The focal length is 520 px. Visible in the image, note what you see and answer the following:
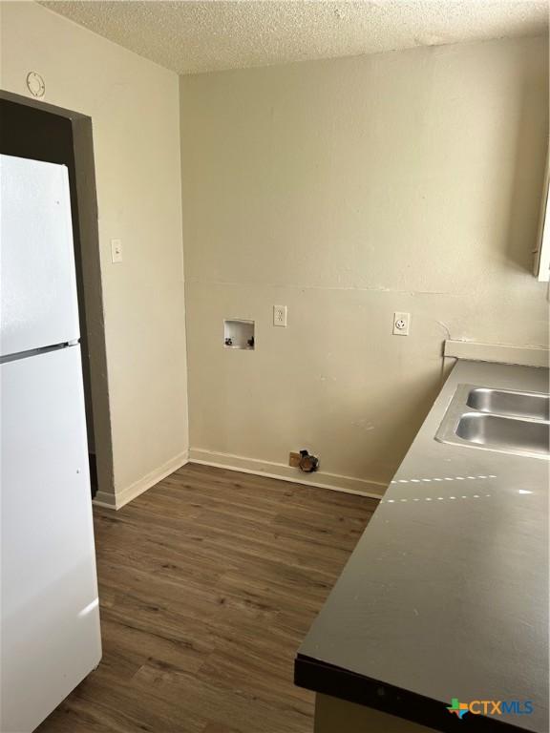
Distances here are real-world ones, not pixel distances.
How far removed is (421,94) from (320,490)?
7.30 ft

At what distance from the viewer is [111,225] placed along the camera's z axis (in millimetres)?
2664

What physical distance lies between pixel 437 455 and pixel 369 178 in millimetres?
1729

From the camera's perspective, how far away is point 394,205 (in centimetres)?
270

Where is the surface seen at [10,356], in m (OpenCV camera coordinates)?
(-0.68, -0.03, 1.33)

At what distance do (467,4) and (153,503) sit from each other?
279 centimetres

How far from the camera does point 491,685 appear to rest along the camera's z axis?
2.44 feet

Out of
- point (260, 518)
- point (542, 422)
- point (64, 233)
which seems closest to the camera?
point (64, 233)

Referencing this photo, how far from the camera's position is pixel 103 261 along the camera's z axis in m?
2.63

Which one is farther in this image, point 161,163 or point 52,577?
point 161,163

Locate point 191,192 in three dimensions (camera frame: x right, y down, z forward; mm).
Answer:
(-507, -1057, 3154)

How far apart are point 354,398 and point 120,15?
2.17m

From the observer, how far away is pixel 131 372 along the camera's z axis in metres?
2.93

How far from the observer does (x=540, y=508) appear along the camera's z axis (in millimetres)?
1243

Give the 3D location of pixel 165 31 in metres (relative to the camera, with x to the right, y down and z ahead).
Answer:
(-0.50, -1.52, 2.36)

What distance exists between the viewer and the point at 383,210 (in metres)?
2.73

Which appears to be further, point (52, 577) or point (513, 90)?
point (513, 90)

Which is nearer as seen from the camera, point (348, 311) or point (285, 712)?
point (285, 712)

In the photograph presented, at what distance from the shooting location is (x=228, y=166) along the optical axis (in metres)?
3.02

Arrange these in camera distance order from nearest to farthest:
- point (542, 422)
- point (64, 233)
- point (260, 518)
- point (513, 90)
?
point (64, 233) → point (542, 422) → point (513, 90) → point (260, 518)

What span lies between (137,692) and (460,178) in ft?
8.42

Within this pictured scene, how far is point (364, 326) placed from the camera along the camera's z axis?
2.90m

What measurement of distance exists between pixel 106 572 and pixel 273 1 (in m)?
2.49
